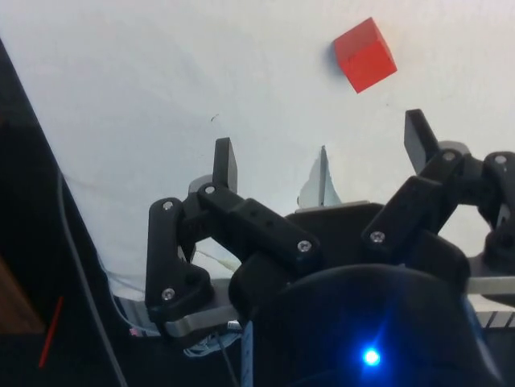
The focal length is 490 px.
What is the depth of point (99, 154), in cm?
69.7
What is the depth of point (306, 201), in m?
0.76
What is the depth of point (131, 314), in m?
1.01
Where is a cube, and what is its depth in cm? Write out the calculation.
Pixel: (365, 55)
Edges: (348, 30), (377, 81)
Span in pixels = √((377 - 348)² + (81 - 30)²) = 59 px
Actual span ≈ 6.8 cm
Depth = focal length × actual span / span in pixels = 490 × 6.8 / 59 = 56.5 cm
